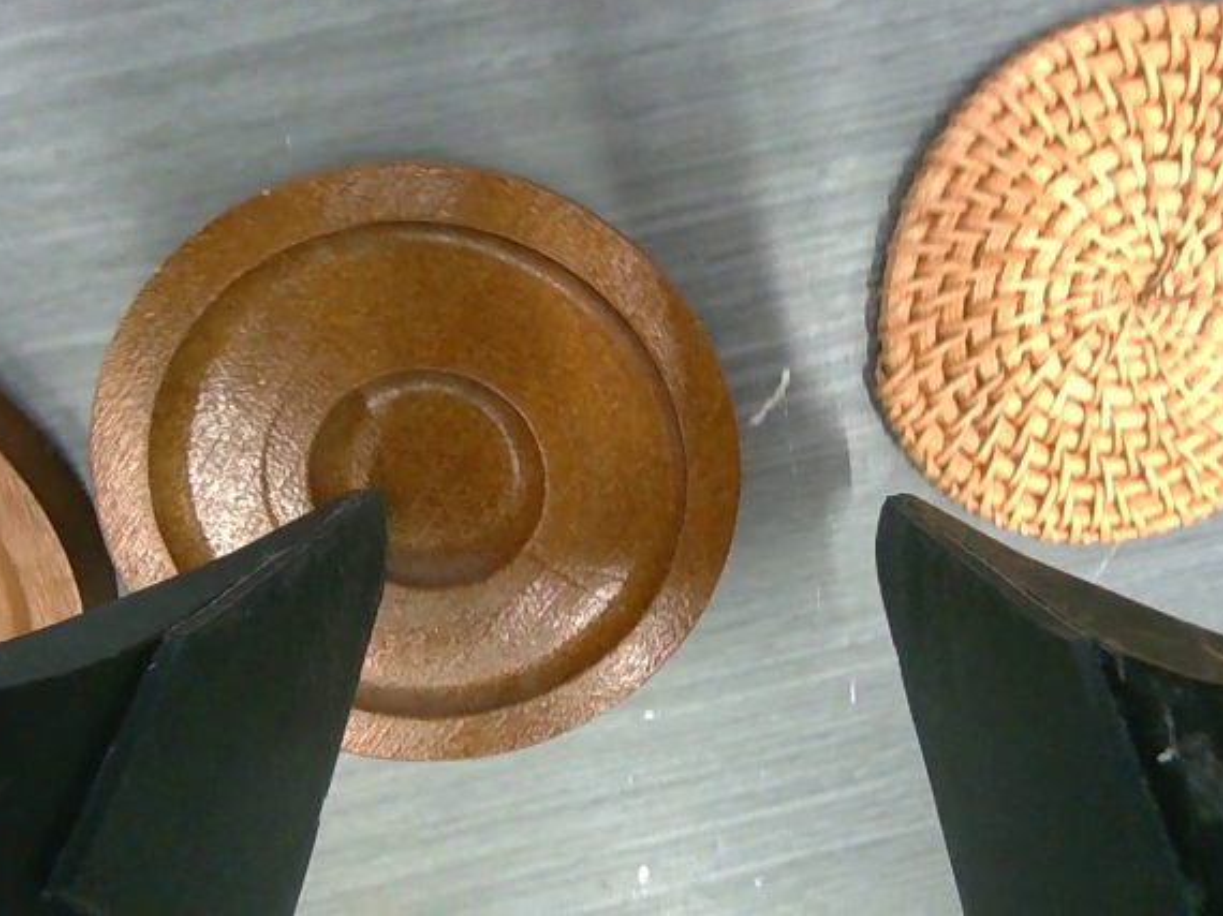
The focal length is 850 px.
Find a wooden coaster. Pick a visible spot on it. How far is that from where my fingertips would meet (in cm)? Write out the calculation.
Where the fingertips would meet: at (628, 512), depth: about 14.9 cm
Wooden coaster: at (434, 335), depth: about 14.1 cm
Ahead = object depth - fingertip depth = 14.1 - 14.9 = -0.8 cm
Right of the fingertips: about -3.2 cm
Down from the fingertips: about -3.0 cm
Total distance = sqrt(ahead^2 + right^2 + down^2) = sqrt((-0.8)^2 + (-3.2)^2 + (-3.0)^2) = 4.5 cm
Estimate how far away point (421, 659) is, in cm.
15.4
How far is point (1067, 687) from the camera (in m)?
0.083
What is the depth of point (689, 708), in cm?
17.5
